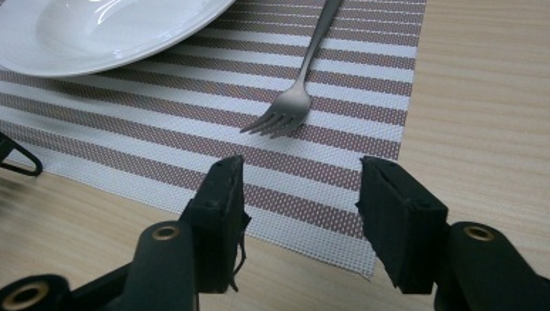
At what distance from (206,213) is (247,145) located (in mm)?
108

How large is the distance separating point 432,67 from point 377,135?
64 mm

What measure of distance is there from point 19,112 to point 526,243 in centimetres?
31.6

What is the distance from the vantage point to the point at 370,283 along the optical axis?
126mm

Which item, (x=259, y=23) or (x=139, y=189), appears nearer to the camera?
(x=139, y=189)

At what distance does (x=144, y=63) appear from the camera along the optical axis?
236 mm

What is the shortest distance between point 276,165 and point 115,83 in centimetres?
14.6

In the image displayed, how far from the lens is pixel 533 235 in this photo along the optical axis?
128 millimetres

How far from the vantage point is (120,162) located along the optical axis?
184mm

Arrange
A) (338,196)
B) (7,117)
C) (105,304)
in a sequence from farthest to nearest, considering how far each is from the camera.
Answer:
(7,117) > (338,196) > (105,304)

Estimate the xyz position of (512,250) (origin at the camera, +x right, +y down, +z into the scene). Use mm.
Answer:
(48, 19, 61)

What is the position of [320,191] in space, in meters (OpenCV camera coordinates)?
(0.023, 0.018, 0.153)

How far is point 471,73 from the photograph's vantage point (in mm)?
182

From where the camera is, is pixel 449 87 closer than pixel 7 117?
Yes

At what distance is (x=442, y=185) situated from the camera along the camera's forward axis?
146mm

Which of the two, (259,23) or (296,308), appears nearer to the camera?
(296,308)

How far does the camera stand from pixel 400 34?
8.26 inches

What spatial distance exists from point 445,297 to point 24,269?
0.187 m

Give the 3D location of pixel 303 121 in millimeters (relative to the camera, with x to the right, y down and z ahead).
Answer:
(16, -20, 178)

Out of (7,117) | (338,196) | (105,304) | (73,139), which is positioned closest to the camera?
(105,304)

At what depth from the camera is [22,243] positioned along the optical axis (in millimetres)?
163

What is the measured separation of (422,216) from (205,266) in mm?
52

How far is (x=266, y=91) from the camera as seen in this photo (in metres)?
0.198
